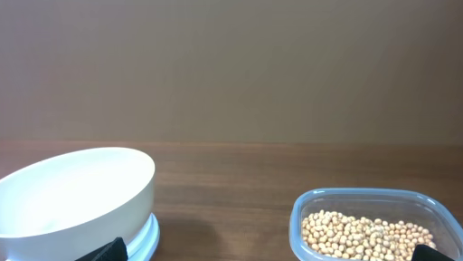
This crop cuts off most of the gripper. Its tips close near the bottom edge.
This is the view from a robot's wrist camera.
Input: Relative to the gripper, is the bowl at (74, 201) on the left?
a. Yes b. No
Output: a
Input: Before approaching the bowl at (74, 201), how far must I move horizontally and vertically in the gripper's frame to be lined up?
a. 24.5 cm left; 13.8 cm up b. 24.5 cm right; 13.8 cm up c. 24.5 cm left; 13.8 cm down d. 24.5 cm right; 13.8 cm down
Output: c
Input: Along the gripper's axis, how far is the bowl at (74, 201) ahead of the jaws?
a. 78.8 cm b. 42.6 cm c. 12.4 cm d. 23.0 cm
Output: d
